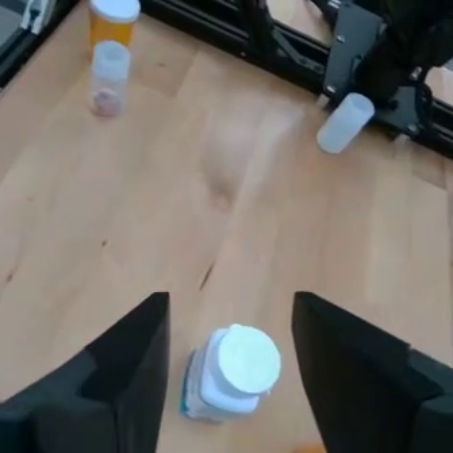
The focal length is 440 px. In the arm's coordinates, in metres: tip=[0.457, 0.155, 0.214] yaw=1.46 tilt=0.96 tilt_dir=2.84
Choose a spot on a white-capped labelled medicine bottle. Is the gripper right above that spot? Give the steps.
White-capped labelled medicine bottle: pixel (231, 372)
Where the gripper would land: (121, 441)
Gap right in the image ≈ 0.049 m
Gap up in the image ≈ 0.027 m
Image right, in the arm's axes = (cos(yaw), sin(yaw)) = (cos(1.46), sin(1.46)) = (0.111, 0.994)
Image up, in the arm's axes = (-sin(yaw), cos(yaw)) = (-0.994, 0.111)
Move = gap right × image right + gap up × image up = 0.049 × (0.111, 0.994) + 0.027 × (-0.994, 0.111) = (-0.021, 0.052) m
Goal = tip + move = (0.457, 0.155) + (-0.021, 0.052) = (0.436, 0.207) m
Length of the move = √((-0.021)² + 0.052²) = 0.056 m
Lined up (within 0.02 m)? 0.056 ≥ 0.02, so no
